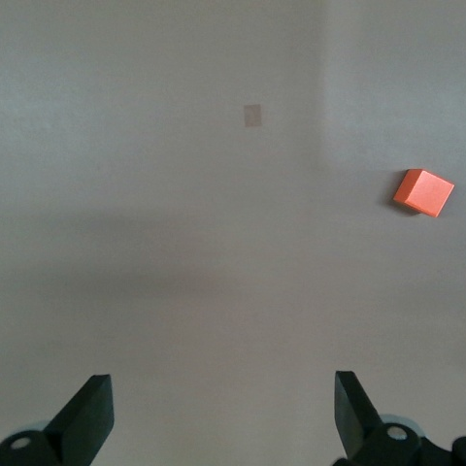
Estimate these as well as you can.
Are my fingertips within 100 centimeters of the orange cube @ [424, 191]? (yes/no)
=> Yes
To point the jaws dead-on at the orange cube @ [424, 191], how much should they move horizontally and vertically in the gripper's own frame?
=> 24.2 centimeters right, 9.3 centimeters up
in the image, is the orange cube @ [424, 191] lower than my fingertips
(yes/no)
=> No
